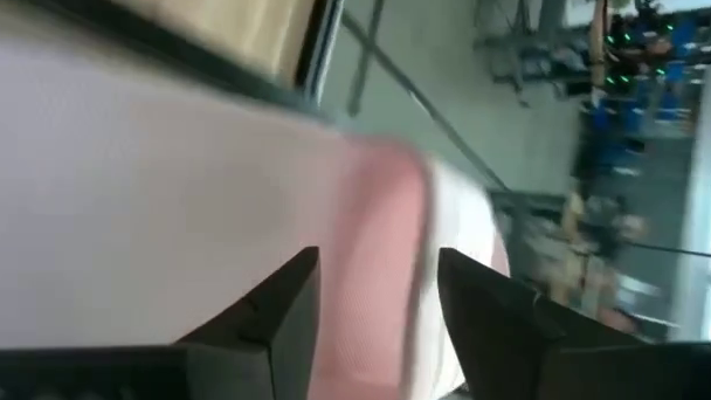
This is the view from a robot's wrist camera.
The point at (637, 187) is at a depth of 4.63 m.
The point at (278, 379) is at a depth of 0.06 m.
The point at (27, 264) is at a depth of 0.18 m.
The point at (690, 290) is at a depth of 3.81 m.
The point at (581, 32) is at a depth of 2.63 m.
